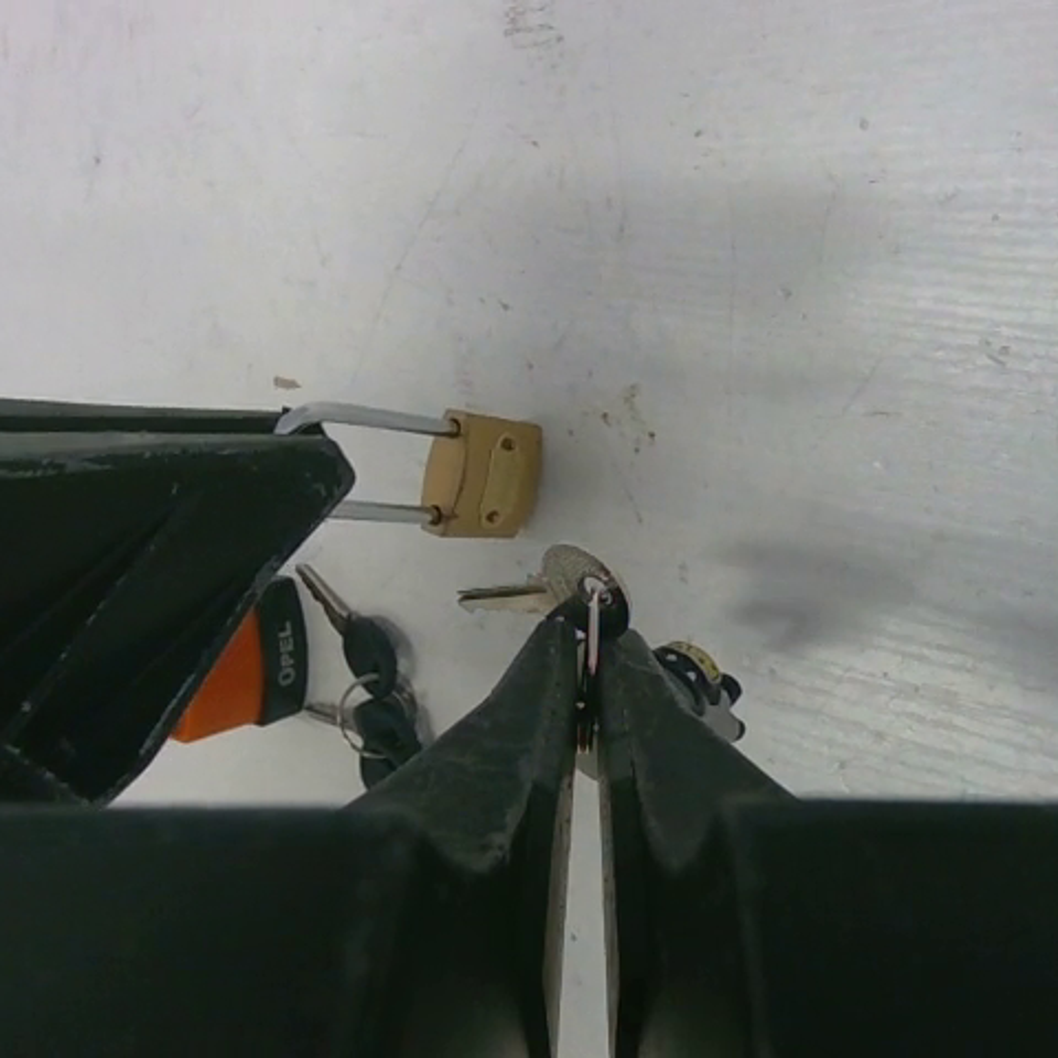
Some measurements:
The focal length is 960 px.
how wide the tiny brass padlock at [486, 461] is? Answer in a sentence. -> The breadth of the tiny brass padlock at [486, 461] is about 2.8 cm.
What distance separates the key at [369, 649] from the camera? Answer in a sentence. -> The camera is separated from the key at [369, 649] by 27.8 cm.
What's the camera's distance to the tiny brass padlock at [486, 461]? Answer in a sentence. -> From the viewpoint of this photo, the tiny brass padlock at [486, 461] is 23.0 cm away.
